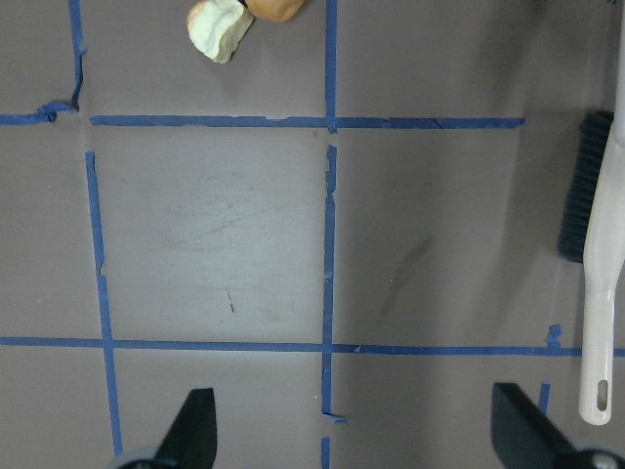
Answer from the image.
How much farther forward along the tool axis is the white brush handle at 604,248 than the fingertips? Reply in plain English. Around 24.4 cm forward.
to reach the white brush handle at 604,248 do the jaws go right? Yep.
